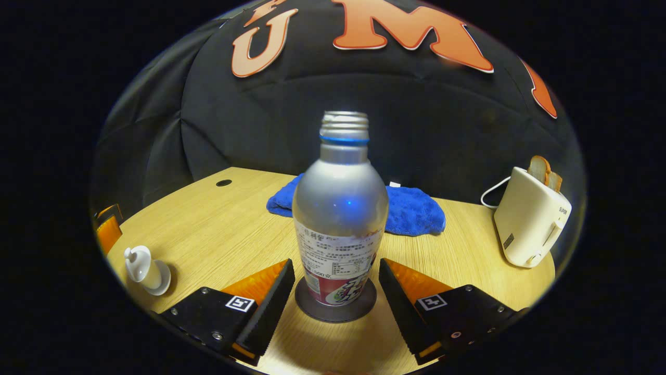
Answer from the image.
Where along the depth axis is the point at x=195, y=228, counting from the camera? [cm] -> The point at x=195, y=228 sits about 22.0 cm away.
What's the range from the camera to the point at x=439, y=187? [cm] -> The camera is 33.1 cm from the point at x=439, y=187.
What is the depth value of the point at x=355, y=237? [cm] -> I'd say 8.0 cm.
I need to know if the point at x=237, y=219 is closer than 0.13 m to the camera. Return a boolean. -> False
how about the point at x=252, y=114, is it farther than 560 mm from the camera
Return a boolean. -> False
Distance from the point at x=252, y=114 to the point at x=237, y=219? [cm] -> Roughly 31.3 cm in a straight line.
